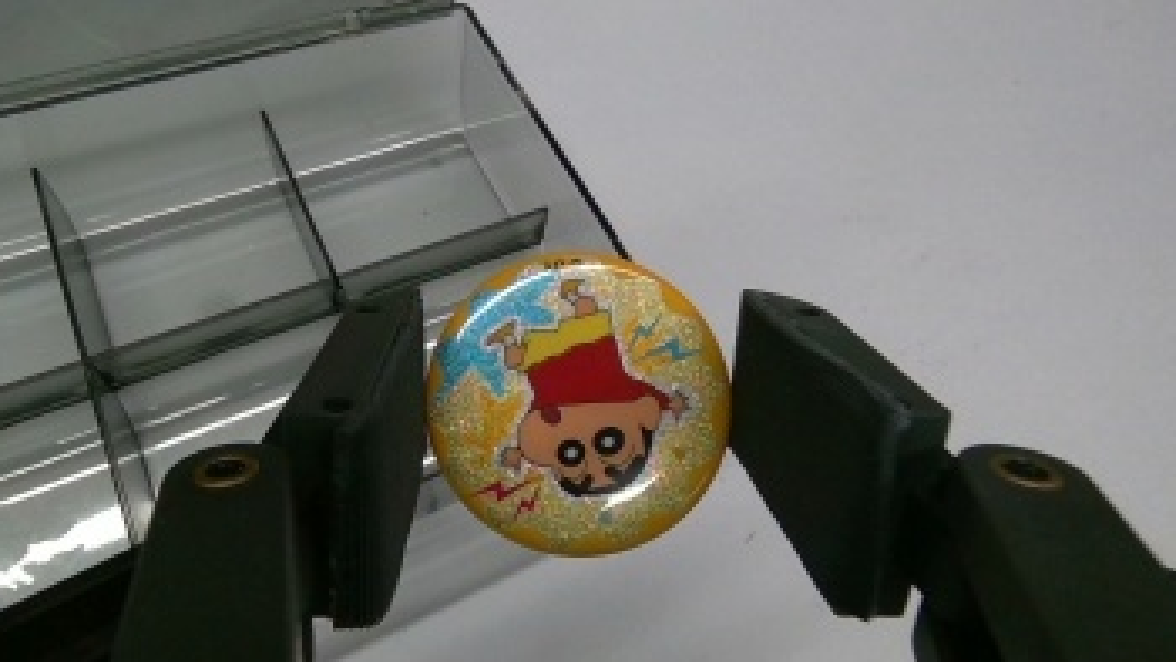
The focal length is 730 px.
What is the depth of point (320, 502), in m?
0.07
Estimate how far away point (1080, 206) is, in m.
0.25
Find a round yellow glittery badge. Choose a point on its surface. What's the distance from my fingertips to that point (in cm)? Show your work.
Where the fingertips would meet: pixel (597, 384), depth ≈ 11.2 cm
Round yellow glittery badge: pixel (576, 381), depth ≈ 9.7 cm
Ahead = object depth - fingertip depth = 9.7 - 11.2 = -1.5 cm
Right of the fingertips ≈ -0.4 cm
Down from the fingertips ≈ -0.1 cm
Total distance = √(ahead² + right² + down²) = √((-1.5)² + (-0.4)² + (-0.1)²) = 1.6 cm
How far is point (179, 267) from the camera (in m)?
0.20
